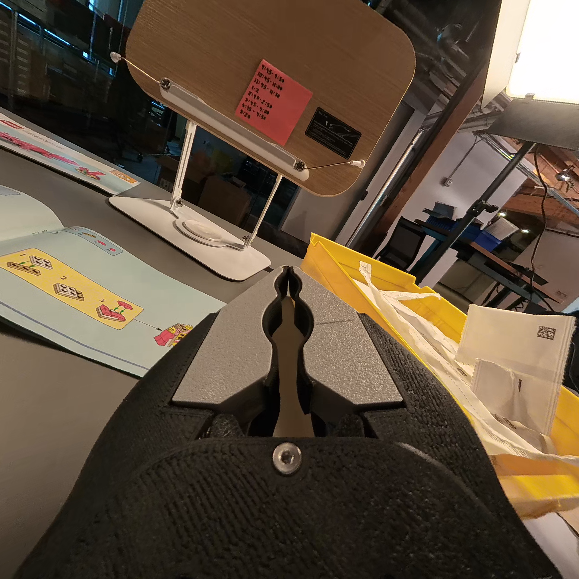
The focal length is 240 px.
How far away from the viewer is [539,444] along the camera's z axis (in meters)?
0.21

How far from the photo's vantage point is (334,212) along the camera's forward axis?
4.04 meters

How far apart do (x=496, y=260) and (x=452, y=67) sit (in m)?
2.33

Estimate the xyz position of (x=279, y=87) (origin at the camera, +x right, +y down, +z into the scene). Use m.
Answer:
(-0.014, -0.270, 0.324)

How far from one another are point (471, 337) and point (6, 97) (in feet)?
13.29

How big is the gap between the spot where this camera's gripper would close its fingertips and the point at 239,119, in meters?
0.28

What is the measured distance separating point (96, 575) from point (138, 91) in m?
4.31

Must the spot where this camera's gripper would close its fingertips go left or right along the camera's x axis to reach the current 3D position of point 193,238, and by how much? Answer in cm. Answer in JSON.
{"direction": "left", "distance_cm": 14.3}

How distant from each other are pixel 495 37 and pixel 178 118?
15.223 ft

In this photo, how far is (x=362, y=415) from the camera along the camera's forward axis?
0.204 ft

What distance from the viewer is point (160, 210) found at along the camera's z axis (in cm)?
39.8

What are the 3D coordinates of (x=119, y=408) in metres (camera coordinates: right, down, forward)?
(-0.045, 0.031, 0.064)

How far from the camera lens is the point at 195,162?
9.206 feet

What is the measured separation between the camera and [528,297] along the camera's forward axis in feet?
6.87

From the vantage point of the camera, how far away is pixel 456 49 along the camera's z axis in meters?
2.29

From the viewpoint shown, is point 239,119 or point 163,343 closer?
point 163,343

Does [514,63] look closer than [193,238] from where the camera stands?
No

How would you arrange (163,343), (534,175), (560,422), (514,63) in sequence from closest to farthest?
(163,343), (560,422), (514,63), (534,175)

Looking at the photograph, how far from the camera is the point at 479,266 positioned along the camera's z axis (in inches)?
75.30

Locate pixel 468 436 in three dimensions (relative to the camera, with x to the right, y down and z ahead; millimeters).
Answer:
(42, 35, 57)

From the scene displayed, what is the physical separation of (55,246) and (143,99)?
412.4 centimetres

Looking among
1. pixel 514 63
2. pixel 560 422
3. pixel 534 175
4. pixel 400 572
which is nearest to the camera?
pixel 400 572

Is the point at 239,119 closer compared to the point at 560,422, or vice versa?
the point at 560,422

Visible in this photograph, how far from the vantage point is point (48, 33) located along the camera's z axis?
8.378 feet

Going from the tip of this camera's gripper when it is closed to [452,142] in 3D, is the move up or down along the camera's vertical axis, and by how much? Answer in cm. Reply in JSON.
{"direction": "up", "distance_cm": 249.1}

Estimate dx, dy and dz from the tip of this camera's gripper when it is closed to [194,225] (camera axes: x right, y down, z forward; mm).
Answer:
(-154, -90, 240)

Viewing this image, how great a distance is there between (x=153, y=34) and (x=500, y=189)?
20.438 ft
